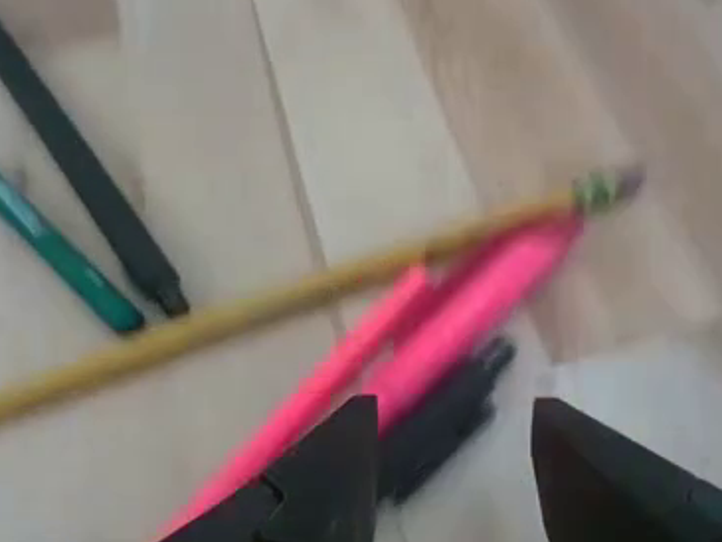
[INFO] side offset from the gripper to the yellow pencil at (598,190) (centimeters; count right as positive): +4.2
[INFO] Up or down in image to aim the jaws at the yellow pencil: up
[INFO] approach-axis distance from the gripper tips to the yellow pencil (centimeters): 7.1
